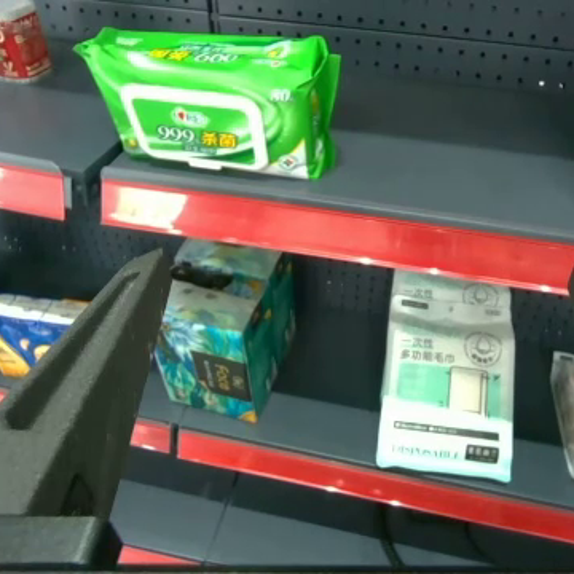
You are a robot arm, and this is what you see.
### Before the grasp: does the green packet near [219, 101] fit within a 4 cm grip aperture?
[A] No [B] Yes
A

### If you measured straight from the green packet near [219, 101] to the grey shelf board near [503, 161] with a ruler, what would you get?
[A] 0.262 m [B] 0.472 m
A

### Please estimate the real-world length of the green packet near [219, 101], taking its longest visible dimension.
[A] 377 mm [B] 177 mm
B

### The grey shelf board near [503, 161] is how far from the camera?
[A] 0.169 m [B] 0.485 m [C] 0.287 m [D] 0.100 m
B

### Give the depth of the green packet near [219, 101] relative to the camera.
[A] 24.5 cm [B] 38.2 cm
B

